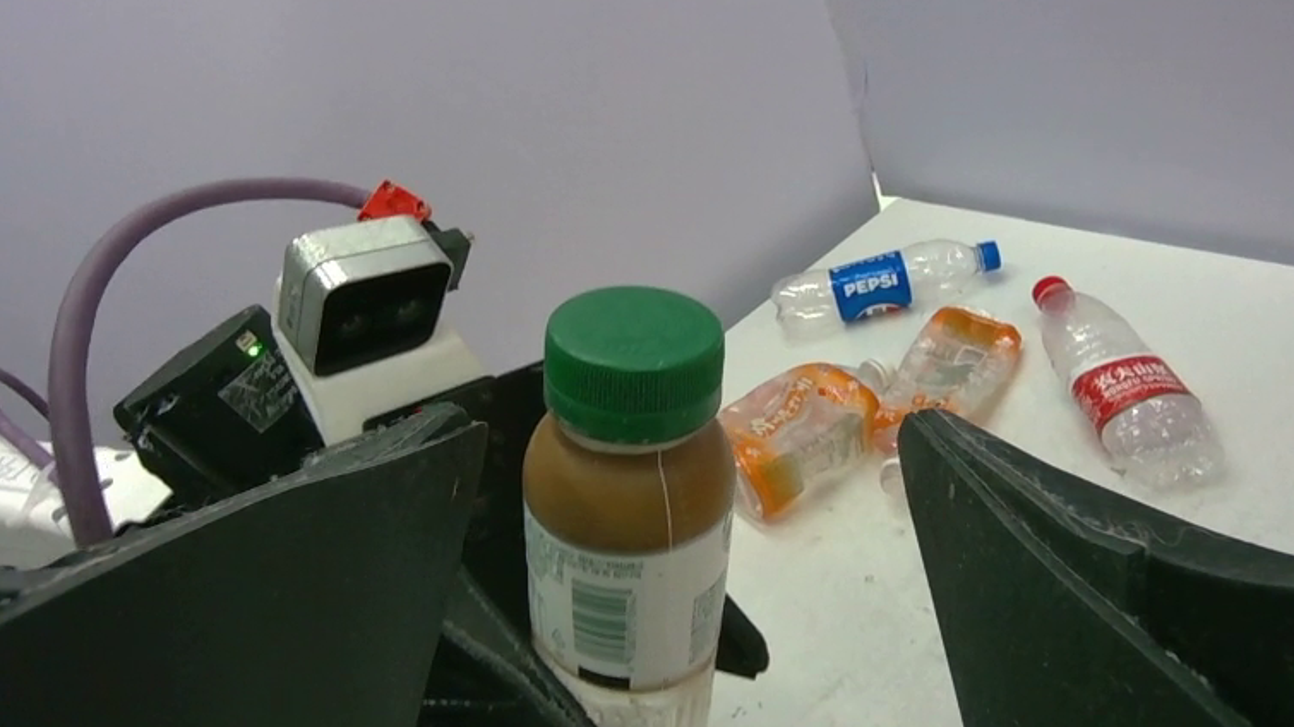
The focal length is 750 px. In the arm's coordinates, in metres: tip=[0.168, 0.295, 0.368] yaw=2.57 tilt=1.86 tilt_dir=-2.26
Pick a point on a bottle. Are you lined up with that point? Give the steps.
Bottle: at (631, 458)
Going straight down, the gripper lands: below the image
Error right in the image ≈ -0.018 m
Error up in the image ≈ 0.006 m
Image right, in the arm's axes = (cos(yaw), sin(yaw)) = (cos(2.57), sin(2.57)) = (-0.841, 0.541)
Image up, in the arm's axes = (-sin(yaw), cos(yaw)) = (-0.541, -0.841)
Move = error right × image right + error up × image up = -0.018 × (-0.841, 0.541) + 0.006 × (-0.541, -0.841) = (0.012, -0.015) m
New position = tip + move = (0.168, 0.295) + (0.012, -0.015) = (0.180, 0.280) m
Length of the move = √(0.012² + (-0.015)²) = 0.019 m
Lined up (within 0.02 m)? 0.019 < 0.02, so yes
